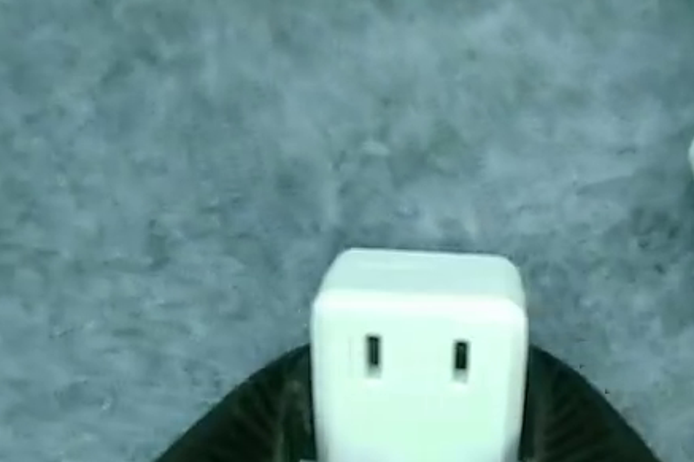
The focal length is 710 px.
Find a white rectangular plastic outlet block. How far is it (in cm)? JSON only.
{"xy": [421, 332], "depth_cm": 10.4}
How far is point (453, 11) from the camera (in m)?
0.11
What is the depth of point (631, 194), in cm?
11.7
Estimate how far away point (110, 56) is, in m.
0.12
